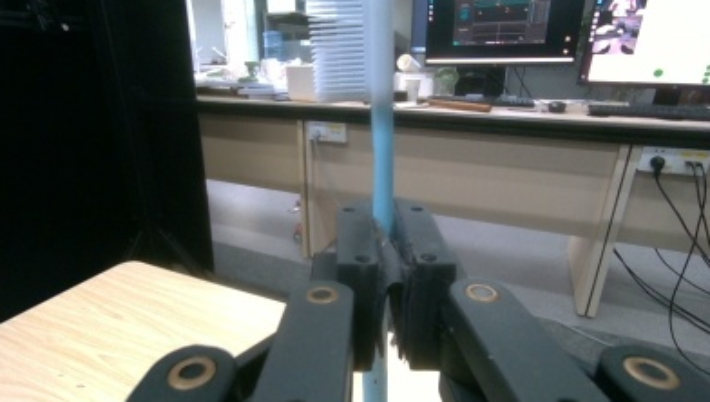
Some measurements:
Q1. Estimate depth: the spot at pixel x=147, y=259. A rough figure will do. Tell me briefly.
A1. It's roughly 1.5 m from the lens.

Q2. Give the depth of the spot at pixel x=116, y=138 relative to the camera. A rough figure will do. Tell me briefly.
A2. About 1.3 m.

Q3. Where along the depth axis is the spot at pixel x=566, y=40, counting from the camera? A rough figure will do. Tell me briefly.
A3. Approximately 1.5 m.

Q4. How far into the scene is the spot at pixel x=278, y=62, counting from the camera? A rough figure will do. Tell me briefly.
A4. It's about 1.9 m away.

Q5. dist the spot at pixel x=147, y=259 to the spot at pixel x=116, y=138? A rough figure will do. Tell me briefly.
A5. ~0.5 m

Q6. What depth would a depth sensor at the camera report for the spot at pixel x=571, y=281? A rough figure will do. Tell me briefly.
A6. That's 1.6 m.

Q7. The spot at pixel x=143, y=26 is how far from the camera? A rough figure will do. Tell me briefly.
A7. Its depth is about 1.2 m.

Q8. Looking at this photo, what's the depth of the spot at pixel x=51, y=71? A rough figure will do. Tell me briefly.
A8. It's 1.1 m away.

